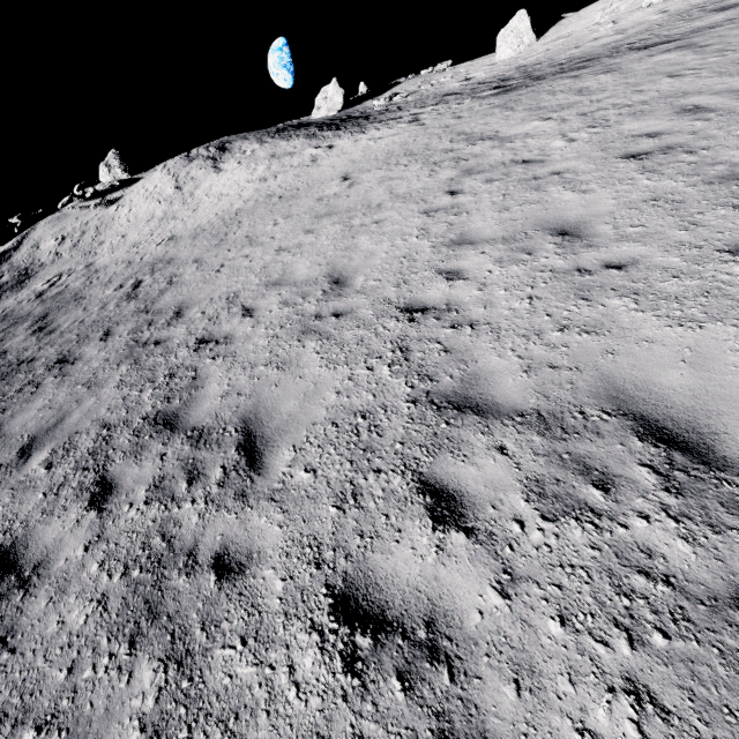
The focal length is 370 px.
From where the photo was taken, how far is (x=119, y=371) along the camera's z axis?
715 centimetres

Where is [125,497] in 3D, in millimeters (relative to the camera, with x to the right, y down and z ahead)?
(-2876, 1503, 4352)

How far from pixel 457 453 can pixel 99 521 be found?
4023mm

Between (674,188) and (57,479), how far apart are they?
399 inches

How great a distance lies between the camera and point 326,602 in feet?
9.28

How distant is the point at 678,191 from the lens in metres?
5.84

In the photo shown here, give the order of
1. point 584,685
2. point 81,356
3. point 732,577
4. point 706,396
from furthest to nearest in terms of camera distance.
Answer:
point 81,356 → point 706,396 → point 732,577 → point 584,685

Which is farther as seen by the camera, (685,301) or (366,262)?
(366,262)

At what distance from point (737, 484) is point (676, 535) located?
0.63 metres

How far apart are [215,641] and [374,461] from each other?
1916 millimetres

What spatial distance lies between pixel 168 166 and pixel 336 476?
30.3 m

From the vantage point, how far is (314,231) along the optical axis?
10445 millimetres

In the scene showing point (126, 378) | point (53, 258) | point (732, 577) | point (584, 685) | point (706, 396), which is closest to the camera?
point (584, 685)

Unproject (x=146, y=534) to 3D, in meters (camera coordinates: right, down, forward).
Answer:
(-2.32, 1.71, 3.84)

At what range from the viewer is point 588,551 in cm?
259

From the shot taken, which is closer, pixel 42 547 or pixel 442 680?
pixel 442 680

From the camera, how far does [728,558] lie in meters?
2.34

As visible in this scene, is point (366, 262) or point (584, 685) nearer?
point (584, 685)

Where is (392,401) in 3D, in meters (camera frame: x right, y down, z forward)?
(0.26, 0.37, 4.32)

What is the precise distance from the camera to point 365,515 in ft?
10.8

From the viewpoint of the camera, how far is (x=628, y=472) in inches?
115

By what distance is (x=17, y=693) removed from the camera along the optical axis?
2.92m

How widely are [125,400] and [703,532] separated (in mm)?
7348
